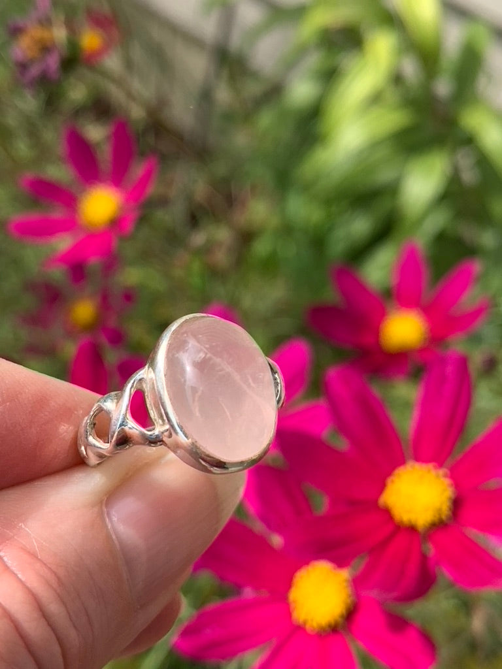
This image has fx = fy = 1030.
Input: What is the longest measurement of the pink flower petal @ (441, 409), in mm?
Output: 31
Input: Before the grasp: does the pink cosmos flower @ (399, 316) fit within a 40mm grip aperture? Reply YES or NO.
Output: NO.
